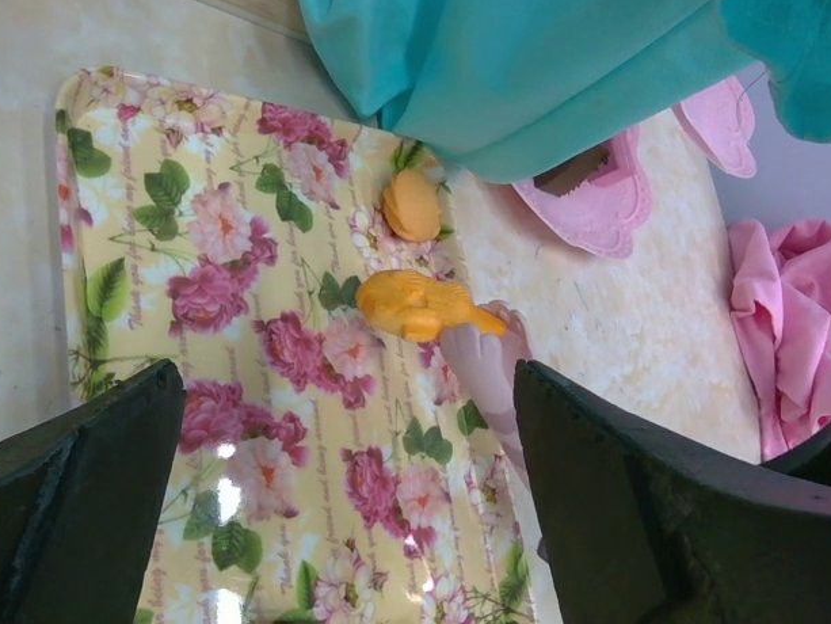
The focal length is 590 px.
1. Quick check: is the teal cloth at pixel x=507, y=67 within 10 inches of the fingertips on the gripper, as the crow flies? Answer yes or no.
Yes.
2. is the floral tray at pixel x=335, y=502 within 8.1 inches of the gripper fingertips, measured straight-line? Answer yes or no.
Yes.
